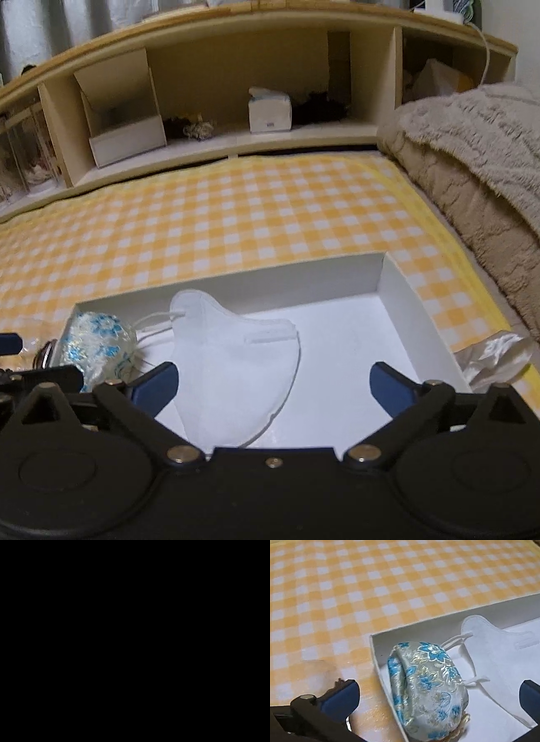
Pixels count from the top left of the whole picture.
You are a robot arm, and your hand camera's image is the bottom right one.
The blue-flowered brocade pouch at x=430, y=687 width? Tell me briefly. The blue-flowered brocade pouch at x=430, y=687: about 62 millimeters.
how far is the blue-flowered brocade pouch at x=430, y=687 from the yellow checked bedsheet at x=342, y=570 in real life
Tell me briefly. Close to 268 millimeters.
Distance from camera: which is greater, the yellow checked bedsheet at x=342, y=570 or the blue-flowered brocade pouch at x=430, y=687? Answer in a sentence. The yellow checked bedsheet sits farther back.
